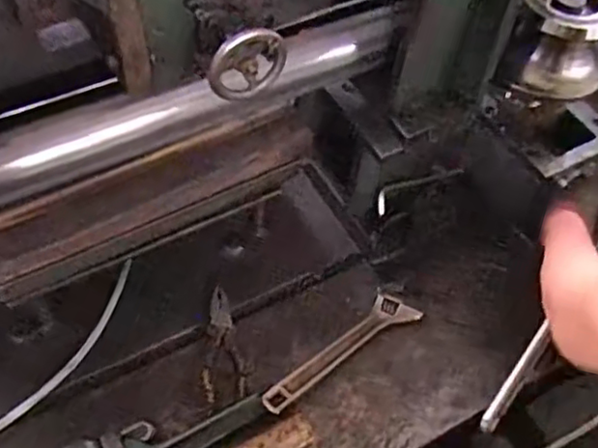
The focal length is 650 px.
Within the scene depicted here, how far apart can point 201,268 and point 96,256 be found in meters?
0.219

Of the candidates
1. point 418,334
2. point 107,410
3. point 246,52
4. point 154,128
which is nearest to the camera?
point 246,52

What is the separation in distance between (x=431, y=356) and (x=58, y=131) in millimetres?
601

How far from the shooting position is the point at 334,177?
101.4 centimetres

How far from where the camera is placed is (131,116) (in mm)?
784

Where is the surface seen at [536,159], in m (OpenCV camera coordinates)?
(0.342, -0.093, 0.959)

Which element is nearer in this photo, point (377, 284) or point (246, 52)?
point (246, 52)

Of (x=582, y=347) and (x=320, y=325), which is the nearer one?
(x=582, y=347)

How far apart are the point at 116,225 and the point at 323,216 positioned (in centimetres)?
33.8

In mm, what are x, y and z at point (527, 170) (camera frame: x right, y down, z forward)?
(330, -78, 963)

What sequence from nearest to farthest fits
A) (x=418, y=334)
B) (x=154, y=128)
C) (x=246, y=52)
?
(x=246, y=52), (x=154, y=128), (x=418, y=334)

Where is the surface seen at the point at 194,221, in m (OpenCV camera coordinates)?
(-0.149, -0.003, 0.923)

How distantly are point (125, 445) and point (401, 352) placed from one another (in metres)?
0.410

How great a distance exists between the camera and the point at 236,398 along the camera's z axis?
0.872 m

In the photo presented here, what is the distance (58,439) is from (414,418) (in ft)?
1.568

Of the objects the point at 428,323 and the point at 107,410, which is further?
the point at 428,323

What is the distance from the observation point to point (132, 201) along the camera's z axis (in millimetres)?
844

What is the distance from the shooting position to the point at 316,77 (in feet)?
2.680

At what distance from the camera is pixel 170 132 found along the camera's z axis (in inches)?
32.52

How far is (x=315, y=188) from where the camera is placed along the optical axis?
1032 millimetres

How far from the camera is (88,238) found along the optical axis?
0.829m

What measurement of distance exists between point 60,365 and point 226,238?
0.321 metres

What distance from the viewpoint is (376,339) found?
971mm
